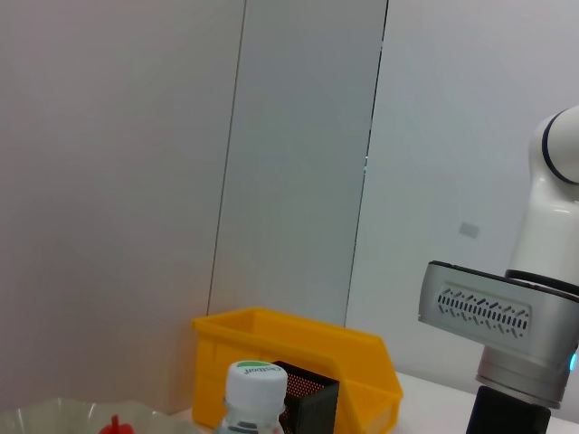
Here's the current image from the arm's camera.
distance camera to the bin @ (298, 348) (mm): 562
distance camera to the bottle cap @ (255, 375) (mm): 278
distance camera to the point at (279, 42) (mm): 735
